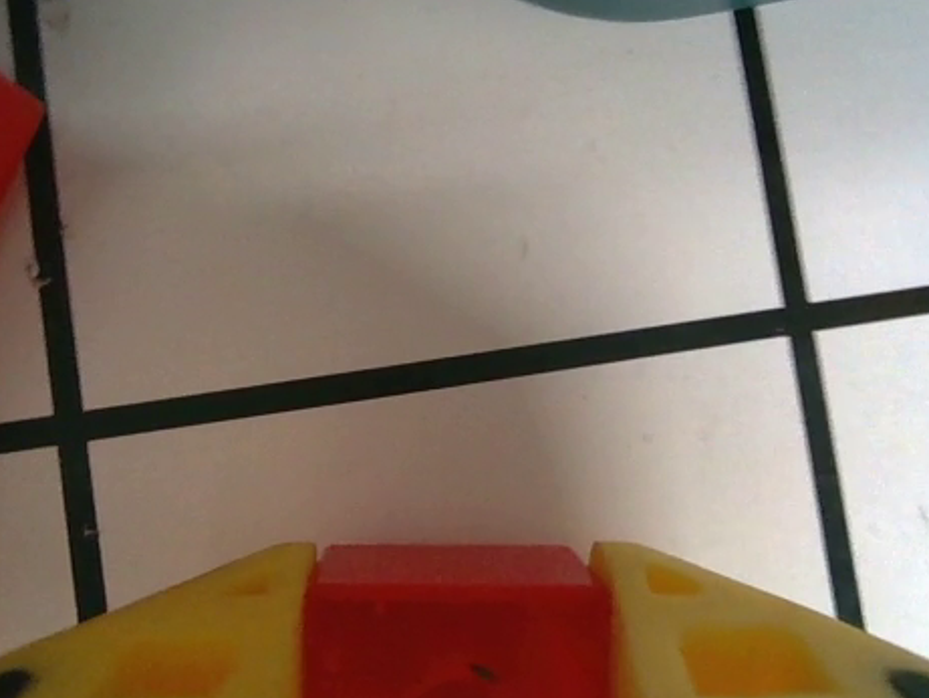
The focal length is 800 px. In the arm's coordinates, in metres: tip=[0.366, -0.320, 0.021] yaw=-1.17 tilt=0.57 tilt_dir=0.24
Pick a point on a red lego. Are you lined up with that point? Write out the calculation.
Red lego: at (452, 660)
Going straight down, the gripper lands at: (449, 587)
Error right in the image ≈ -0.001 m
Error up in the image ≈ -0.004 m
Image right, in the arm's axes = (cos(yaw), sin(yaw)) = (cos(-1.17), sin(-1.17)) = (0.390, -0.921)
Image up, in the arm's axes = (-sin(yaw), cos(yaw)) = (0.921, 0.390)
Move = error right × image right + error up × image up = -0.001 × (0.390, -0.921) + (-0.004) × (0.921, 0.390) = (-0.004, -0.001) m
New position = tip + move = (0.366, -0.320) + (-0.004, -0.001) = (0.362, -0.321) m
Distance to move = √((-0.004)² + (-0.001)²) = 0.004 m
Lined up (within 0.02 m)? 0.004 < 0.02, so yes
